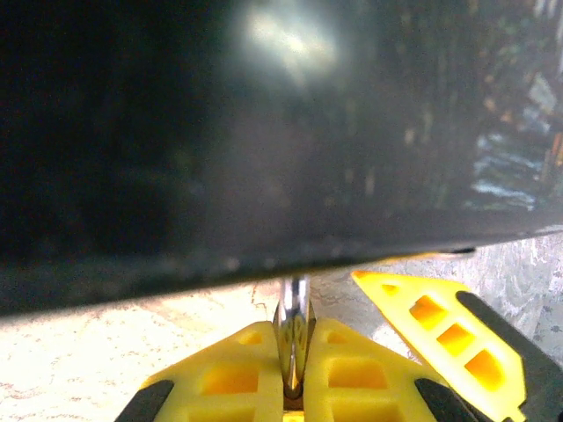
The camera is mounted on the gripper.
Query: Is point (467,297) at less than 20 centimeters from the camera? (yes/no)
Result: yes
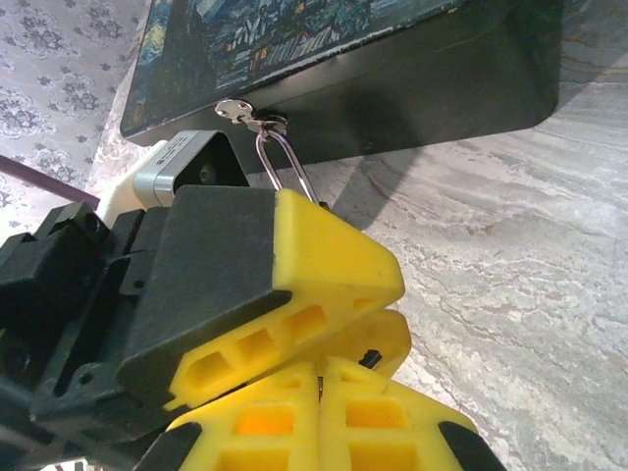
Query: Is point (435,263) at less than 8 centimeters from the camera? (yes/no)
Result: no
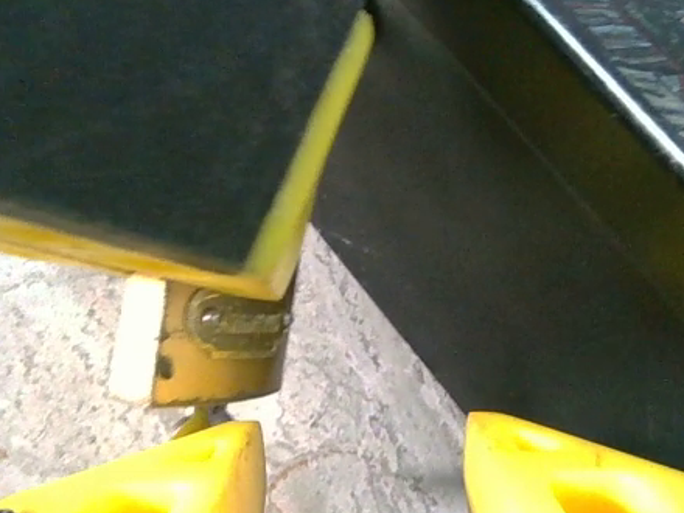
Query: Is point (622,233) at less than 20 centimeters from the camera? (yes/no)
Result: yes
